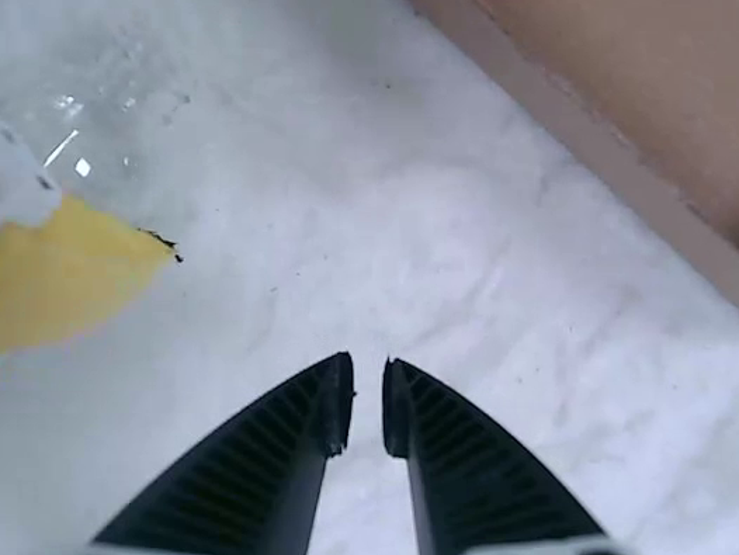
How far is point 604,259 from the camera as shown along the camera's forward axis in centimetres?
17.0

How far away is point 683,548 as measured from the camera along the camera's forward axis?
7.57 inches

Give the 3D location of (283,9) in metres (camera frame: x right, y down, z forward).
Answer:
(-0.021, -0.065, 0.154)

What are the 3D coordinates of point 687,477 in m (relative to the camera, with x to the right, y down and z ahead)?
(0.095, 0.059, 0.186)

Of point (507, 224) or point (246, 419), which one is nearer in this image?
point (246, 419)

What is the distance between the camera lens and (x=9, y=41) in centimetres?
15.5

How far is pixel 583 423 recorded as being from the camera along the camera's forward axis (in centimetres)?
18.2

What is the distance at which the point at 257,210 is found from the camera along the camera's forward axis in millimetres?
166

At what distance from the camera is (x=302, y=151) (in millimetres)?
162

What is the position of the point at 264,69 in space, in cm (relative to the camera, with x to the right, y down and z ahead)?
(-2.6, -5.1, 15.7)

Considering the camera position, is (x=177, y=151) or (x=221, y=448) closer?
(x=221, y=448)

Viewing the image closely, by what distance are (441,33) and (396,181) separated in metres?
0.038

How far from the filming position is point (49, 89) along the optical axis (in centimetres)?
15.8

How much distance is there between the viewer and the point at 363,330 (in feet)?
0.572

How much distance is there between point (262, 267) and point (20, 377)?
0.074 m

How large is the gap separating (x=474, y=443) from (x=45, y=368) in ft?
0.418

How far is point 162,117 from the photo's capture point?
15.9 centimetres

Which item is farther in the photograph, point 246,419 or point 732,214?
point 732,214

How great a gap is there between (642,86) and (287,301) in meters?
0.108

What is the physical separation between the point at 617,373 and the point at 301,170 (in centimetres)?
10.4

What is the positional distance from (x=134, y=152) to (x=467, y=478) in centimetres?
11.6
